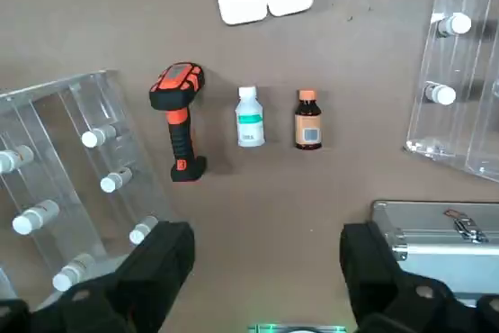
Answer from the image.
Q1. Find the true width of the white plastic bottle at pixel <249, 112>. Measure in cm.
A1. 4.2 cm.

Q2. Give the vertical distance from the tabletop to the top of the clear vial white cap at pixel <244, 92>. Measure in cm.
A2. 3.1 cm.

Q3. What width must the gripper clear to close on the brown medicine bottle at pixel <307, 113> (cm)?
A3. 4.1 cm.

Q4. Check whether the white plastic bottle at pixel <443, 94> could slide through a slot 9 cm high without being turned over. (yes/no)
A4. Yes.

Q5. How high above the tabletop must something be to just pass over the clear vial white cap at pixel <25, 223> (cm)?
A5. 15.3 cm.

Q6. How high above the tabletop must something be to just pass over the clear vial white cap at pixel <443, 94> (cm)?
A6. 6.1 cm.

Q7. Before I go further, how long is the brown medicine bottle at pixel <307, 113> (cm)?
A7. 9.8 cm.

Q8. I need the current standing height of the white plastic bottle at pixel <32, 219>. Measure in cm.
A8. 15.3 cm.

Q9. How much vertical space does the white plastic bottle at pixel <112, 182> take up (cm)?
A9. 5.8 cm.

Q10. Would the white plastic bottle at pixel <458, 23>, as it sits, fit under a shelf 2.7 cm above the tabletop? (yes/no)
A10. No.

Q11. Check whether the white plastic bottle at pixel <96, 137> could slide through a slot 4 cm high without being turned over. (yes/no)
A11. No.

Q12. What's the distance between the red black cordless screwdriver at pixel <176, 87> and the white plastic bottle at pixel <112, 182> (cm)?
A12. 22.2 cm.

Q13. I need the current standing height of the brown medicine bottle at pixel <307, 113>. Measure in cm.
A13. 4.2 cm.

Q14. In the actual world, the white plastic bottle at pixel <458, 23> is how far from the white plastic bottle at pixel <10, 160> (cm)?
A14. 69.7 cm.

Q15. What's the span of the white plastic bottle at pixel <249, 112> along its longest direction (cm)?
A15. 10.0 cm.

